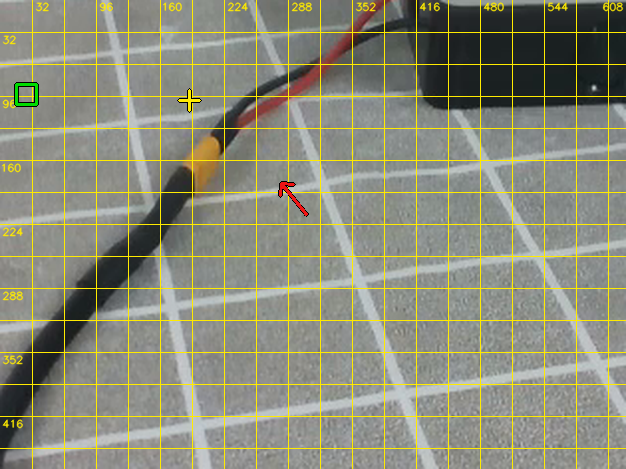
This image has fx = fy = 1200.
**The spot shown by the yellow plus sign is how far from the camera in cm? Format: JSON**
{"answer_cm": 36.4}

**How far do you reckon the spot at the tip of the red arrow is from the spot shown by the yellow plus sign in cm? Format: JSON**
{"answer_cm": 4.7}

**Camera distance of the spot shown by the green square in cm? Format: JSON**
{"answer_cm": 36.9}

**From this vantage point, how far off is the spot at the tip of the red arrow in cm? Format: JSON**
{"answer_cm": 33.8}

